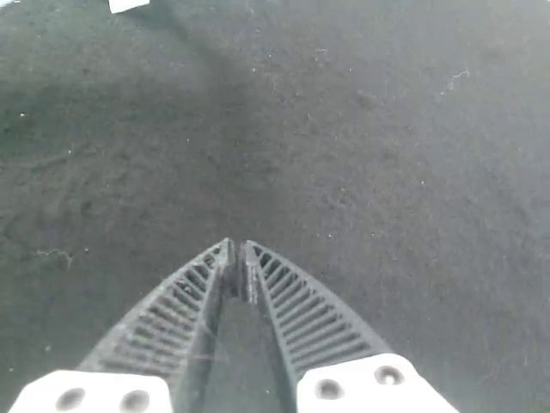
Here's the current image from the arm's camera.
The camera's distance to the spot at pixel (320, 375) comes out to 3.0 in.
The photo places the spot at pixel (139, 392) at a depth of 2.8 in.
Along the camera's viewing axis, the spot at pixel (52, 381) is 2.9 in out.
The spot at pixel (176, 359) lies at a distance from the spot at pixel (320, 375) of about 1.2 in.
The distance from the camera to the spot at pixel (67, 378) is 2.9 in.
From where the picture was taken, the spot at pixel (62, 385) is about 2.9 in away.
